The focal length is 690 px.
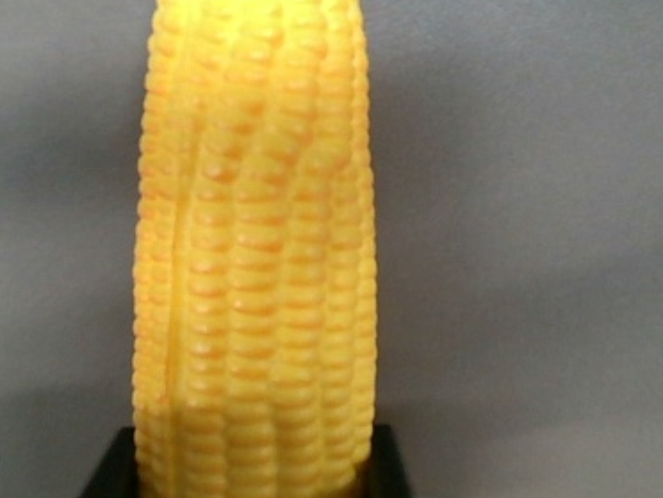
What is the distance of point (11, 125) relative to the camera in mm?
143

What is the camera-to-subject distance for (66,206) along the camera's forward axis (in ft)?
0.485

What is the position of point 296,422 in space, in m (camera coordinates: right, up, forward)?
(-0.006, -0.031, 0.127)

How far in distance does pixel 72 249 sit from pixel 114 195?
0.016 meters

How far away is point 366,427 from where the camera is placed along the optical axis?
13.9 centimetres

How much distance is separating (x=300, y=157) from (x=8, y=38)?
7.1 centimetres

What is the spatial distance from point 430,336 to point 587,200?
0.045 m

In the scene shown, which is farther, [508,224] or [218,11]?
[508,224]

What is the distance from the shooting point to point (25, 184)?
0.480 feet

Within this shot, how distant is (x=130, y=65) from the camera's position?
0.139 metres

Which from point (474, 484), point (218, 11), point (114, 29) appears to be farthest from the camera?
point (474, 484)

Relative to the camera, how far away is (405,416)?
0.165m

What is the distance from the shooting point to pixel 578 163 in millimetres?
148

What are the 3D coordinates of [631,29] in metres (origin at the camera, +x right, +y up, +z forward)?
(0.061, 0.045, 0.140)

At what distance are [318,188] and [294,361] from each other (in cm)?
3.1

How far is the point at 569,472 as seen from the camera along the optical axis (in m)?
0.170

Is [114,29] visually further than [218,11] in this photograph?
Yes

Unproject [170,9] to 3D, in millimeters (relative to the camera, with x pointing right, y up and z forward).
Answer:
(-28, 41, 116)

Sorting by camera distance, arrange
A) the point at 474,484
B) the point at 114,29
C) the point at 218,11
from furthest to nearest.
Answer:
the point at 474,484
the point at 114,29
the point at 218,11

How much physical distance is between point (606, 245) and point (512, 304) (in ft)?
0.079

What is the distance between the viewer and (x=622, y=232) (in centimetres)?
15.2

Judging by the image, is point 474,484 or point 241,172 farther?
point 474,484

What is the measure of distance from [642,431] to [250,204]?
11.2 cm
